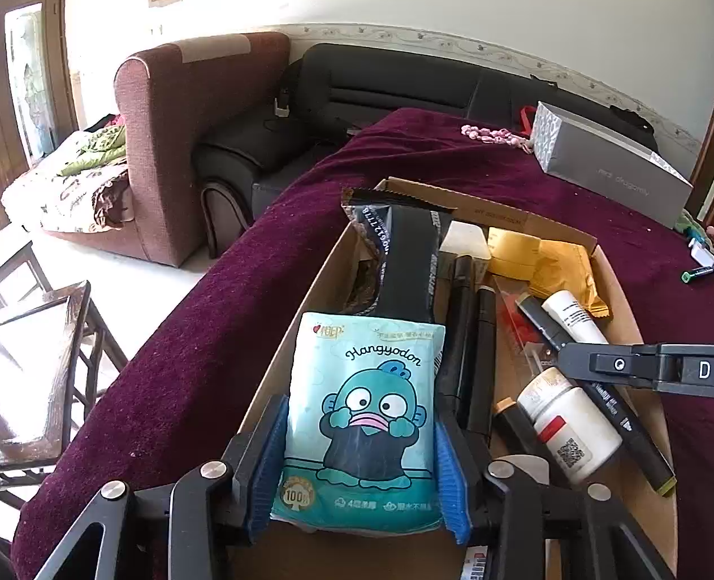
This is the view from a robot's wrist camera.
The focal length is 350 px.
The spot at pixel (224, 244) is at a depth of 137.0 centimeters.
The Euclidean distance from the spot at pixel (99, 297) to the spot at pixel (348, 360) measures 156.8 centimeters.
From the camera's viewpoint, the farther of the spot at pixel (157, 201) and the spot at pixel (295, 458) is the spot at pixel (157, 201).
